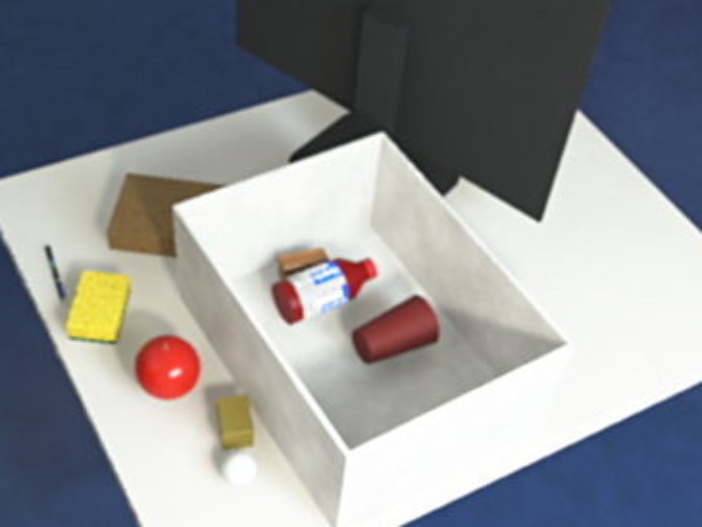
Q: Could you estimate how far the block at [235, 422] is from the camera? Give it in metres. Reply in plain English.
A: Around 1.20 m.
Q: Please report the distance between the lens and the cup at [397, 331]. Give it in metres. Reply in plain English.
A: 1.28 m.
Q: Is the gap between the camera and the point at [341, 60] smaller than 0.8 m?
A: No.
Q: What's the distance to the sponge at [99, 306] from the camera position? Give it in metres. Reply in plain English.
A: The depth is 1.31 m.
Q: Depth estimate for the monitor at [414, 31], please. Give it in metres. Reply in plain English.
A: The depth is 1.35 m.
Q: Given 2 m, is the point at [481, 354] nearer the camera than that?
A: Yes.
Q: Which is farther out, the point at [349, 472] or the point at [264, 152]? Reply in plain English.
A: It would be the point at [264, 152].
